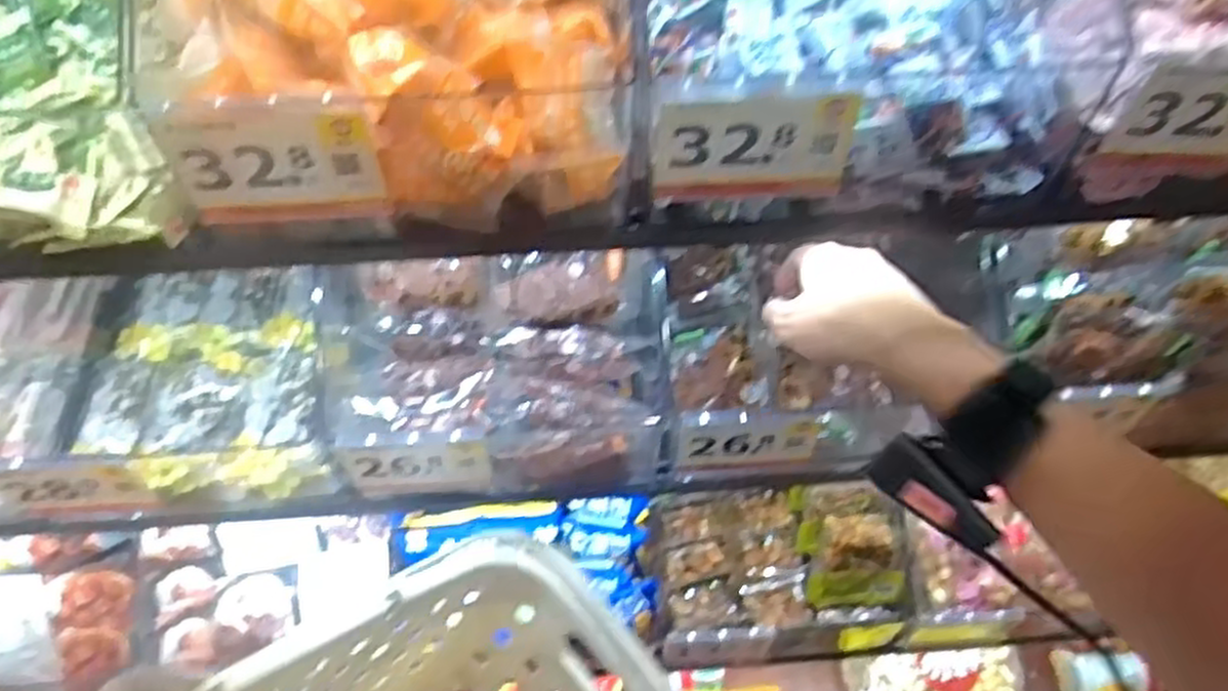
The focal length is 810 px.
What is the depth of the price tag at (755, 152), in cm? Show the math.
Edge pixels: (652, 149), (851, 143)
Actual size ~ 9.3 cm
Apparent size = sqrt((851 - 652)**2 + (149 - 143)**2) = 199 px
Depth = focal length * actual size / apparent size = 810 * 9.3 / 199 = 37.9 cm
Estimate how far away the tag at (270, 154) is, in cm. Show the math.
Edge pixels: (168, 159), (376, 152)
Actual size ~ 9.3 cm
Apparent size = sqrt((376 - 168)**2 + (159 - 152)**2) = 208 px
Depth = focal length * actual size / apparent size = 810 * 9.3 / 208 = 36.2 cm
